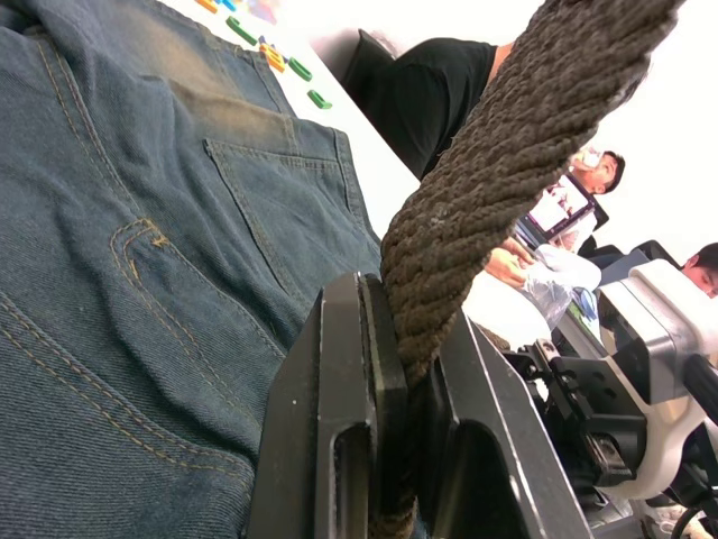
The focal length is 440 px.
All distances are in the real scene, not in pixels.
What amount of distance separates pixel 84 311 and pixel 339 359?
0.469 feet

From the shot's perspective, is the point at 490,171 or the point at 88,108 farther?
the point at 88,108

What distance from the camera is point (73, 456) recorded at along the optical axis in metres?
0.133

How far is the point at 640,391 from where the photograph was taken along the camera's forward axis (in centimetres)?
19.0

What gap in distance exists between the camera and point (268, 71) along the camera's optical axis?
50.3 cm

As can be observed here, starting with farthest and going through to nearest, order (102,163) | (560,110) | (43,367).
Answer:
(102,163) → (43,367) → (560,110)

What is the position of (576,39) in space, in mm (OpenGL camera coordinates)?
(33, 33, -64)

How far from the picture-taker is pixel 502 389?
61mm

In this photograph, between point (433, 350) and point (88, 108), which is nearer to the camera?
point (433, 350)

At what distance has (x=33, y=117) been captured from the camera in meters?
0.203

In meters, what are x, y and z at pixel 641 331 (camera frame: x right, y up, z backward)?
(0.115, -0.026, -0.172)

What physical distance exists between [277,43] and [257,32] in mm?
43

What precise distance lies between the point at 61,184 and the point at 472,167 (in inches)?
7.74

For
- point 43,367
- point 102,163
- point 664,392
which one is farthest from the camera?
point 102,163

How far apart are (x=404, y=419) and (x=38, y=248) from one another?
6.70 inches

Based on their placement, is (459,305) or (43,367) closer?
(459,305)

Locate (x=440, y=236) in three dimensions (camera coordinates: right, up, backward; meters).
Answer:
(0.013, 0.005, -0.066)

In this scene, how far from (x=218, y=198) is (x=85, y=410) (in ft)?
0.525

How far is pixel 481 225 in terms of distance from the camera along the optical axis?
6.2cm

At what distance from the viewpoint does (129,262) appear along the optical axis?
19.1 centimetres

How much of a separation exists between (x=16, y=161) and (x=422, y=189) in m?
0.194

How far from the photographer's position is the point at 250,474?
161 mm

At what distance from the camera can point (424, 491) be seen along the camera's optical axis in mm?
64
